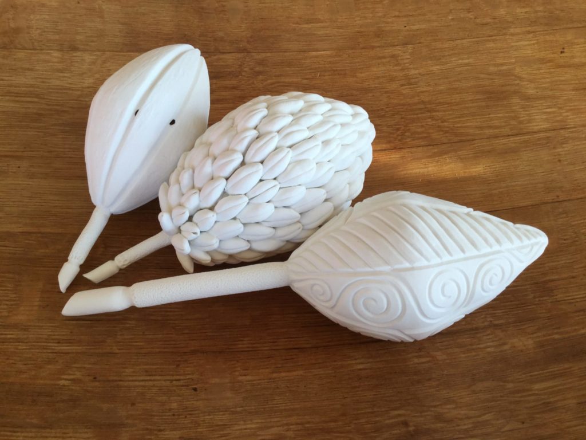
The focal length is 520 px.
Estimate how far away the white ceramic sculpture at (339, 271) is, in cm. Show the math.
Opposite edges: (63, 313), (545, 234)
Actual span ≈ 39.8 cm
Span in pixels = √((545 - 63)² + (313 - 234)²) = 488 px
Depth = focal length × actual span / span in pixels = 520 × 39.8 / 488 = 42.4 cm
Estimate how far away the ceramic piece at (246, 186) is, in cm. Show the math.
Opposite edges: (93, 282), (333, 98)
Actual span ≈ 26.0 cm
Span in pixels = √((333 - 93)² + (282 - 98)²) = 302 px
Depth = focal length × actual span / span in pixels = 520 × 26.0 / 302 = 44.8 cm
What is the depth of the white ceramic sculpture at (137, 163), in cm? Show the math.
Opposite edges: (208, 76), (57, 282)
Actual span ≈ 23.4 cm
Span in pixels = √((208 - 57)² + (282 - 76)²) = 255 px
Depth = focal length × actual span / span in pixels = 520 × 23.4 / 255 = 47.7 cm
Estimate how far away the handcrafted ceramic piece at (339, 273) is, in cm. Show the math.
Opposite edges: (80, 291), (505, 288)
Actual span ≈ 34.6 cm
Span in pixels = √((505 - 80)² + (291 - 288)²) = 425 px
Depth = focal length × actual span / span in pixels = 520 × 34.6 / 425 = 42.3 cm
